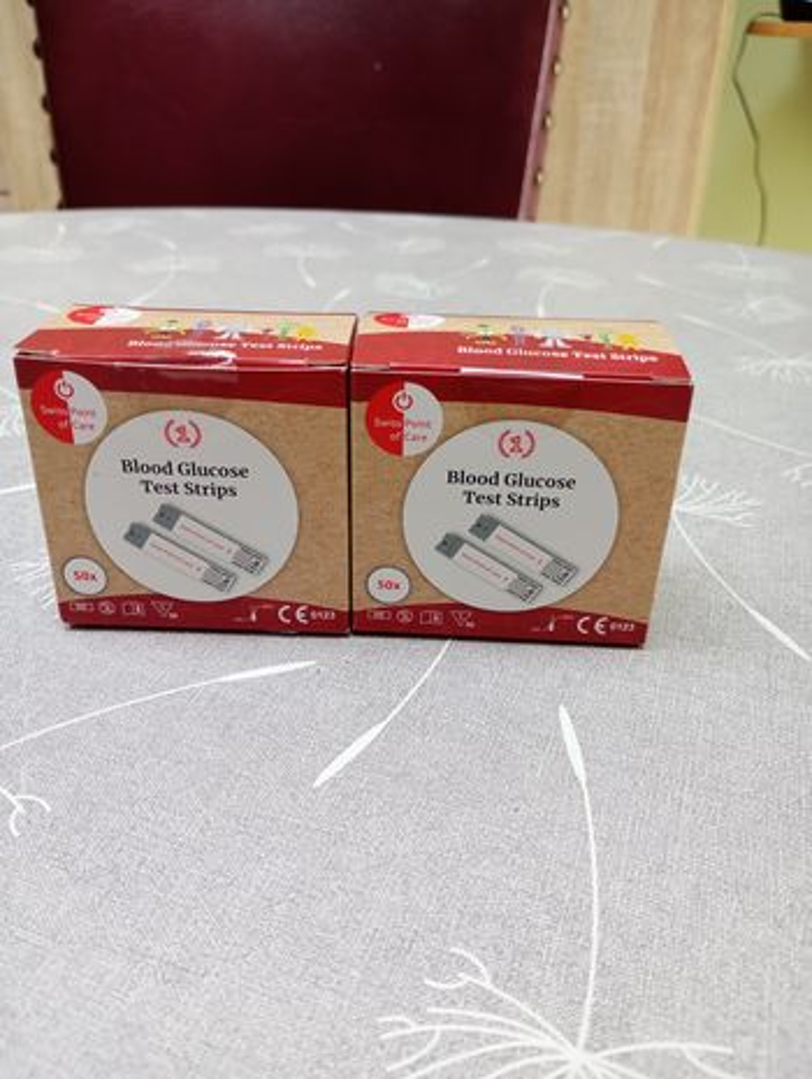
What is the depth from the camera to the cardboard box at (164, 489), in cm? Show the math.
Edges: (31, 468), (349, 468)
Real span across the line of sight ≈ 7.6 cm
Span in the image = 349 − 31 = 318 px
Focal length ≈ 870 px
Distance from the camera = focal length × real span / span in the image = 870 × 7.6 / 318 = 20.8 cm
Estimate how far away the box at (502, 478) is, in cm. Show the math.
Edges: (351, 474), (678, 474)
Real span across the line of sight ≈ 7.7 cm
Span in the image = 678 − 351 = 327 px
Distance from the camera = focal length × real span / span in the image = 870 × 7.7 / 327 = 20.5 cm
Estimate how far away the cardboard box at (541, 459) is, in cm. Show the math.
Edges: (349, 474), (678, 474)
Real span across the line of sight ≈ 7.7 cm
Span in the image = 678 − 349 = 329 px
Distance from the camera = focal length × real span / span in the image = 870 × 7.7 / 329 = 20.4 cm
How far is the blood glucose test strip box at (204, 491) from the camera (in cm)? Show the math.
Edges: (32, 469), (349, 469)
Real span across the line of sight ≈ 7.6 cm
Span in the image = 349 − 32 = 317 px
Distance from the camera = focal length × real span / span in the image = 870 × 7.6 / 317 = 20.9 cm
